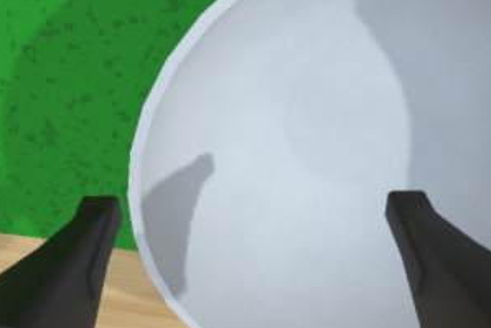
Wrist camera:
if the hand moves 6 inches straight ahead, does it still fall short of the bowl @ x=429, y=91 no
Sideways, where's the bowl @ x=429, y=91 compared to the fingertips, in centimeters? right by 6.8
